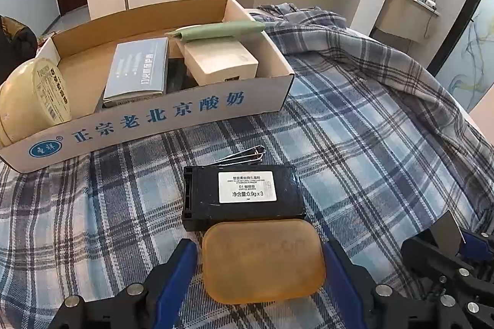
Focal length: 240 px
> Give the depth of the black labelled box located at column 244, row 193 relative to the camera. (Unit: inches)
Looks like 4.9 in.
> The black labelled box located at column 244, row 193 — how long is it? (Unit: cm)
Estimated 6.5 cm.
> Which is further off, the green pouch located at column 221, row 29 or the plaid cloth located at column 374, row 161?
The more distant is the plaid cloth.
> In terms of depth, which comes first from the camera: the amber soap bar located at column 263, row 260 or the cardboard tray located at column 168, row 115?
It looks like the amber soap bar is nearer.
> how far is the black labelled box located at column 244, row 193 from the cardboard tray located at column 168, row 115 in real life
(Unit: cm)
It comes to 7.6 cm.
